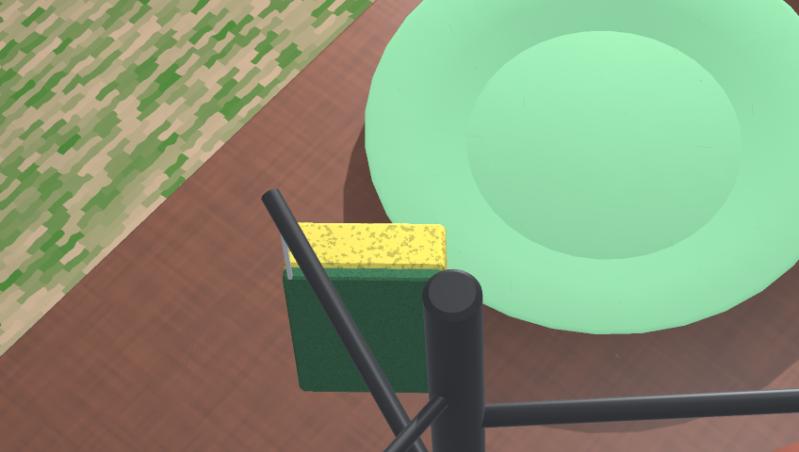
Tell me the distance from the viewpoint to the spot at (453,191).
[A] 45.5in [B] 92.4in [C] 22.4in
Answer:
A
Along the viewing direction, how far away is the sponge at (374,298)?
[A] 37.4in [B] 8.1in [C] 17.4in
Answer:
A
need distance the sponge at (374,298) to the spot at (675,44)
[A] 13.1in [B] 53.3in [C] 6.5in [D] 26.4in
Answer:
A
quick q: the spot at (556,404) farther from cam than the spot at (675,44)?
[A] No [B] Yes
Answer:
A
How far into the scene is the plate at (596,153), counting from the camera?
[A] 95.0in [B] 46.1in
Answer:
B
